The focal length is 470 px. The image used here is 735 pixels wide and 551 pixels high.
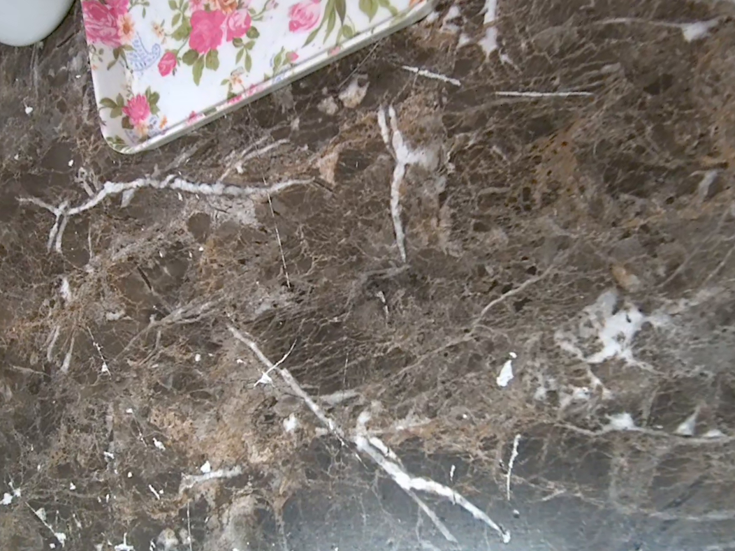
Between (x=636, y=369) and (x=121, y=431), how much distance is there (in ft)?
0.930

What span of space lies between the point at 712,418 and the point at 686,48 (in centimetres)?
13.4

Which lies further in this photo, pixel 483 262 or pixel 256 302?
pixel 256 302

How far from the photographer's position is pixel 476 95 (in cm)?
22.0

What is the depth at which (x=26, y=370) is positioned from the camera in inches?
12.59

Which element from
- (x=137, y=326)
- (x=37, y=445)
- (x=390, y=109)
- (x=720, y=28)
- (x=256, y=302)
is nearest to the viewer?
(x=720, y=28)

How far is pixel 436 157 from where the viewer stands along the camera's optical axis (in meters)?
0.224

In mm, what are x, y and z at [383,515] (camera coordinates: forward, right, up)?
(220, 8, -109)

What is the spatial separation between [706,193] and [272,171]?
19.7cm

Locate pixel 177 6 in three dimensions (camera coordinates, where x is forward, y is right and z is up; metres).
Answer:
(0.285, -0.109, 0.142)

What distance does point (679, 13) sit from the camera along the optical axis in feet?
0.630

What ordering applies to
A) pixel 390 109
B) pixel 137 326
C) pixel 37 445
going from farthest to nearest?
pixel 37 445 → pixel 137 326 → pixel 390 109

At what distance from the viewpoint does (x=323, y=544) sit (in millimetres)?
230

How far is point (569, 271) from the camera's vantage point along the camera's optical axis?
0.198 m

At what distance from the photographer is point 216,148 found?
0.891 feet

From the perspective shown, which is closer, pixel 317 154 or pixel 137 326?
pixel 317 154

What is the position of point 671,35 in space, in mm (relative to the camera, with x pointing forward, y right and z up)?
(192, 119, 87)

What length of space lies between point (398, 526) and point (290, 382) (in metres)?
0.086

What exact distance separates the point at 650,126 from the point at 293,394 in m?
0.196

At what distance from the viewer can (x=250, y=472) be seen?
24.9cm

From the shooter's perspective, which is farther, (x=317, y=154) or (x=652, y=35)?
(x=317, y=154)

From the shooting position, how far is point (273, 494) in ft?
0.796

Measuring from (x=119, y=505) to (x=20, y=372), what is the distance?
0.118 meters
